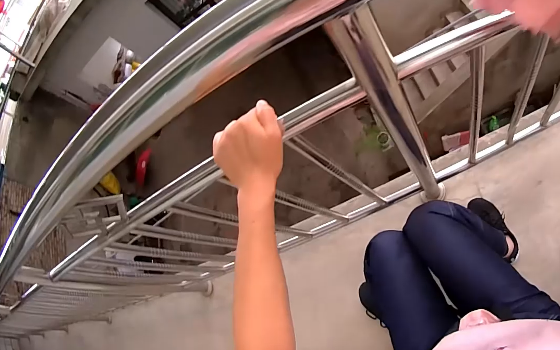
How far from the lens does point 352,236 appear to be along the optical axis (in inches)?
41.47

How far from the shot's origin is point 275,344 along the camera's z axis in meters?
0.311

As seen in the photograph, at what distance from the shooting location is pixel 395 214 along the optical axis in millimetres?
986

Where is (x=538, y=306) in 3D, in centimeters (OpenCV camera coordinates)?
(44.2, 25.8, 40.7)

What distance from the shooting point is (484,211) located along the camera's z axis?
2.649 ft

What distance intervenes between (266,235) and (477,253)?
1.293 feet

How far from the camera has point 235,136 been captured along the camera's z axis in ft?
1.281

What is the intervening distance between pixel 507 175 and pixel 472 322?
0.640m

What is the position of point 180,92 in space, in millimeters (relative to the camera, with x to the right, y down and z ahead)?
(-93, -71, 276)

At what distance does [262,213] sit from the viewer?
370 mm

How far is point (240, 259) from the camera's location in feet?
1.191

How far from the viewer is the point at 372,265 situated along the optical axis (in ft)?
2.081

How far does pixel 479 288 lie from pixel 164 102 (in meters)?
0.561

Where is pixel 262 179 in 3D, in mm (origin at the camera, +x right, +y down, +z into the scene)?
(-21, 5, 379)

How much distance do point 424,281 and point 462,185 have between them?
500 millimetres

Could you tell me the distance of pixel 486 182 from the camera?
2.895 ft
